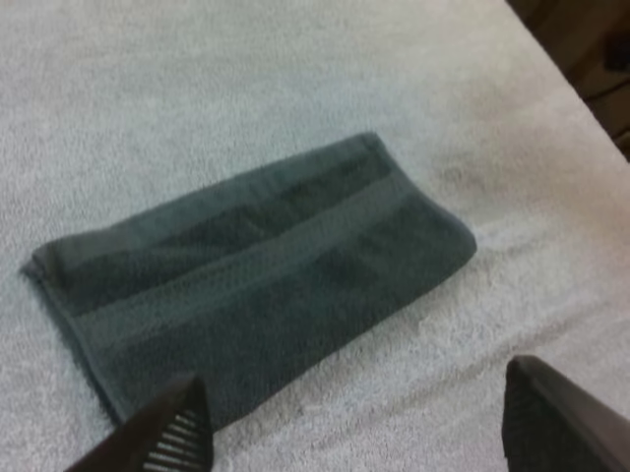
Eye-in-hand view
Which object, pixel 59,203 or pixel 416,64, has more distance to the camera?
Pixel 416,64.
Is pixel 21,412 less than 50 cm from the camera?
Yes.
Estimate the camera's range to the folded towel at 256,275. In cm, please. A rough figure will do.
Approximately 38 cm.
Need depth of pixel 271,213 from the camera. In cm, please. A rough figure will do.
Approximately 41 cm.
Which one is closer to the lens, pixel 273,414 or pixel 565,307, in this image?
Pixel 273,414.
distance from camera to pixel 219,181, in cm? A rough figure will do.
Approximately 41 cm.
